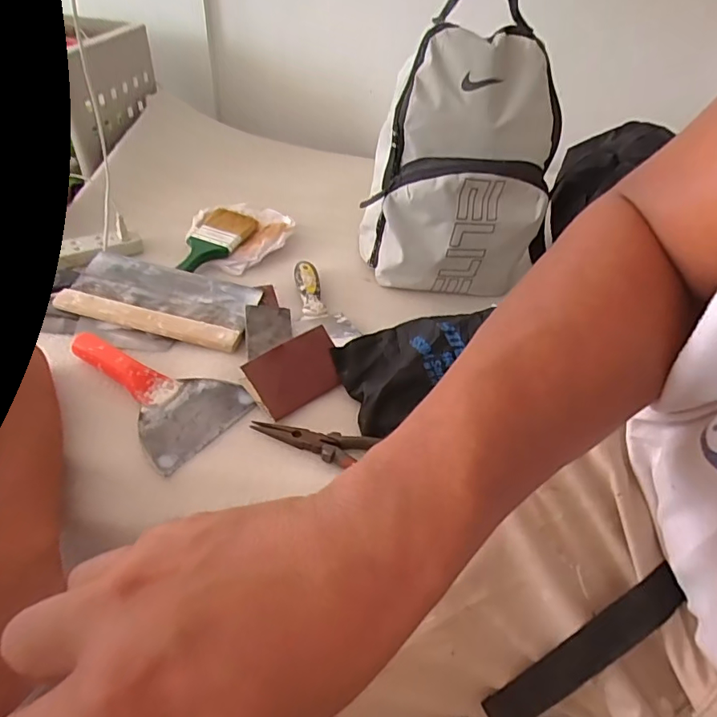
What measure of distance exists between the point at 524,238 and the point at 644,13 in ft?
2.021

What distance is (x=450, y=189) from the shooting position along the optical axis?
629 millimetres

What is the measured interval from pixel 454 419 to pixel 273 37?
46.42 inches

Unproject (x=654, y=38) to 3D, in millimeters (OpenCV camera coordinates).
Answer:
(596, -646, 1014)

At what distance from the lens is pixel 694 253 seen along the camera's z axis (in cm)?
22.0

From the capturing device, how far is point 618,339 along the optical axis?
222 millimetres

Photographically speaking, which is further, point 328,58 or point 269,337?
point 328,58

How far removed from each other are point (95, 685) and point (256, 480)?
14.58 inches

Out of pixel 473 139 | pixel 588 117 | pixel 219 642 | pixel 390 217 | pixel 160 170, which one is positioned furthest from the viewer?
pixel 588 117

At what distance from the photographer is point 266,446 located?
1.774 feet

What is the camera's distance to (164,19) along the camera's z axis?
113.9 centimetres

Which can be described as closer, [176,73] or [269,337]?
[269,337]

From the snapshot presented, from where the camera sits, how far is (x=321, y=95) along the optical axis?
1.221m

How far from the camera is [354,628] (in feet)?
0.509

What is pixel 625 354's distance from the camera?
22.5cm

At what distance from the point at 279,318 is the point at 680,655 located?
0.534 m

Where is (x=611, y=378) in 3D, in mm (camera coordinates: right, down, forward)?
(113, 9, 224)

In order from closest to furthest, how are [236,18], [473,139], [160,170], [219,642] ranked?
1. [219,642]
2. [473,139]
3. [160,170]
4. [236,18]

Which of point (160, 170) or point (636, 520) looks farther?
point (160, 170)

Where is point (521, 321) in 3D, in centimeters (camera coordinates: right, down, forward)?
(7.5, -1.7, 23.1)

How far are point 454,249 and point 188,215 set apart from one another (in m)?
0.542

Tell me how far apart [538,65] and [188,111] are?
73.6 cm

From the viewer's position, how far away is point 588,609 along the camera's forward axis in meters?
0.328
